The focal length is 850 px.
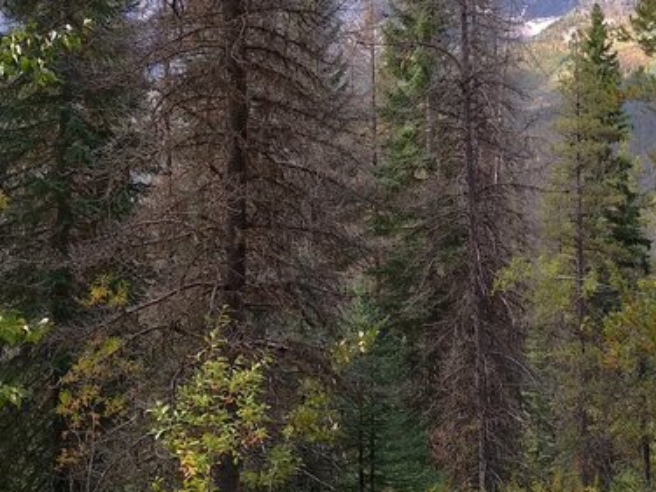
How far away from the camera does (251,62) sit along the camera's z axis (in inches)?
445

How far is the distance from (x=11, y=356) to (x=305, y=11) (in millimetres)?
9955

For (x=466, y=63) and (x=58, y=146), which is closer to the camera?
(x=58, y=146)

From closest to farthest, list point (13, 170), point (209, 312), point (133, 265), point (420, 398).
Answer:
point (209, 312), point (133, 265), point (13, 170), point (420, 398)

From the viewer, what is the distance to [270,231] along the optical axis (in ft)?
37.5

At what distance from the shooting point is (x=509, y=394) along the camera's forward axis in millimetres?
20854

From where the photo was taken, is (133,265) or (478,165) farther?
(478,165)

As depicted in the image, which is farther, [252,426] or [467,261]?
[467,261]

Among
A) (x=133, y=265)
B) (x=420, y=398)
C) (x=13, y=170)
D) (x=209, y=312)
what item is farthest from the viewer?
(x=420, y=398)

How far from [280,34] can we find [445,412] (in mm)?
12460

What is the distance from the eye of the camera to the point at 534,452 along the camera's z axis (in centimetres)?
3065

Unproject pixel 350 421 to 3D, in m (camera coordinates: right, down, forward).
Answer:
(0.51, 3.68, 17.93)

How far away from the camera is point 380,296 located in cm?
2366

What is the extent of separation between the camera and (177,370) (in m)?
11.2

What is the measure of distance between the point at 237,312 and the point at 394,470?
9079 mm

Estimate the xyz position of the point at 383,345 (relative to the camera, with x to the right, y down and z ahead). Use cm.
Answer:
(129, 224, 1906)

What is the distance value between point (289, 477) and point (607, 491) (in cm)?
1177

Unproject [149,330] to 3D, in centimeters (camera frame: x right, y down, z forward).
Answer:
(-226, 108, 1138)

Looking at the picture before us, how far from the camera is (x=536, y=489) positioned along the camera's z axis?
2322cm

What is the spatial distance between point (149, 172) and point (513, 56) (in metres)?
9.78

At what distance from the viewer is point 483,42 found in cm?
1975

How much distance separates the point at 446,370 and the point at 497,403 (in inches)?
59.9

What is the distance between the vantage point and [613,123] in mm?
23964
